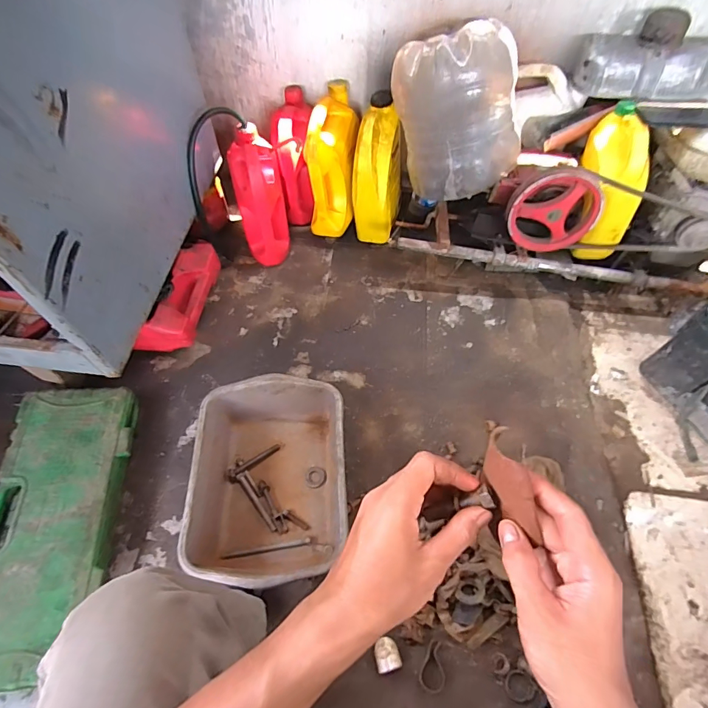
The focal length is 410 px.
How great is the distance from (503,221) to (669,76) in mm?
396

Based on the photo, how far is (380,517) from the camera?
0.869 feet

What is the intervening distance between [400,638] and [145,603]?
0.50m

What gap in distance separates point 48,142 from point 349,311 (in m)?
0.66

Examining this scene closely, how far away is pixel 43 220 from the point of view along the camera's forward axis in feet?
1.73

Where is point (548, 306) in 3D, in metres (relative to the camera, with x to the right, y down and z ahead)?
(0.490, -0.120, 1.035)

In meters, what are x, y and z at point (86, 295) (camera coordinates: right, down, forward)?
(-0.407, -0.089, 0.625)

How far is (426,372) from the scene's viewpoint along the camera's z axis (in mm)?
950

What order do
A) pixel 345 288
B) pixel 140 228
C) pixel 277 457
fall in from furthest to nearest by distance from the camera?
pixel 345 288 > pixel 277 457 > pixel 140 228

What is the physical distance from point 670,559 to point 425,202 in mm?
920

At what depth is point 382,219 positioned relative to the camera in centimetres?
105.8

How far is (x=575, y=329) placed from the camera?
1025 millimetres

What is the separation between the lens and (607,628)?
24.1 centimetres

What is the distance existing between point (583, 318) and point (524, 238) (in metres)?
0.27

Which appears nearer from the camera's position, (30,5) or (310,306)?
(30,5)

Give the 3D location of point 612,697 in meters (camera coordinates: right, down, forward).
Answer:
(0.145, 0.192, 0.230)

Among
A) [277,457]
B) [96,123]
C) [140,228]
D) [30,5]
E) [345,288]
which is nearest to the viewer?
[30,5]

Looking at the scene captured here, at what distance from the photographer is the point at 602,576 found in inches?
9.87

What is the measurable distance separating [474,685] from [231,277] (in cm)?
98.7

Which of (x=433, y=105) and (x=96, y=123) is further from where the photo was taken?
(x=433, y=105)

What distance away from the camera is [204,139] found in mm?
922

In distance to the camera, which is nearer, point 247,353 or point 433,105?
point 433,105

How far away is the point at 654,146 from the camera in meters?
0.92
